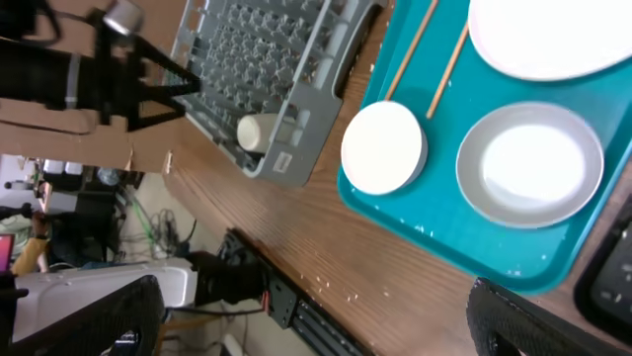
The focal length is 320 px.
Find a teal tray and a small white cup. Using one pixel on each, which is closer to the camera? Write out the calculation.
Teal tray: pixel (523, 257), depth: about 33.4 cm
Small white cup: pixel (255, 127), depth: about 50.3 cm
Comparison: 33.4 < 50.3
Closer: teal tray
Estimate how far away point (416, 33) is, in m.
0.444
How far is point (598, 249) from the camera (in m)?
0.295
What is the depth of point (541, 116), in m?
0.313
